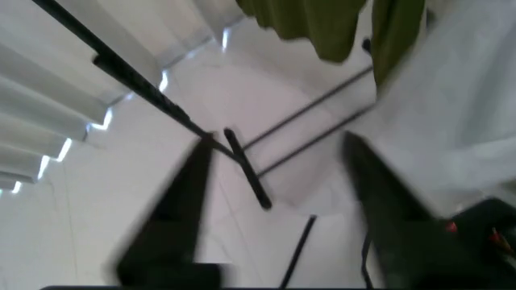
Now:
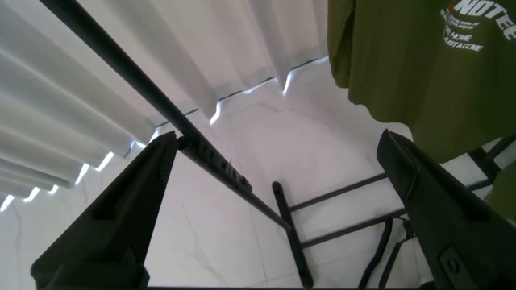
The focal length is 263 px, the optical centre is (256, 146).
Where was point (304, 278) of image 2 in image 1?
[262, 202]
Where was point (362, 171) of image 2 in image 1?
[297, 103]
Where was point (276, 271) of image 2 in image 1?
[238, 201]
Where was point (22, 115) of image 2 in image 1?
out of view
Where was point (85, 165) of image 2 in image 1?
[45, 157]
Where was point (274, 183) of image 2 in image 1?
[225, 129]
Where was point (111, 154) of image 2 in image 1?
[69, 141]
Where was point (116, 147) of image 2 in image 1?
[72, 132]
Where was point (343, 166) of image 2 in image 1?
[283, 102]
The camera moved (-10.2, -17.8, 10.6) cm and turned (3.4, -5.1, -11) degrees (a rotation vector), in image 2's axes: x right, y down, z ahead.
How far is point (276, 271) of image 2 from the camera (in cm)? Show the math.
Match in image 1: (238, 201)
Lens distortion: small
With the camera's turn undone = (238, 201) rotated by (-3.4, 5.1, 11) degrees = (249, 215)
Disparity in y = 215 - 271 = -56 px
Pixels from centre = 215 - 146 = 69 px
Depth = (focal length · move down - pixels from centre · move ahead) / disparity = (263 · (-17.8) - 69 · 10.6) / (-56) = (-4681.4 - 731.4) / (-56) = -5412.8 / (-56) = 96.7 cm
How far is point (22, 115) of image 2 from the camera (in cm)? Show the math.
Match in image 1: out of view, so can't triangulate
Estimated depth ≈ 109.8 cm
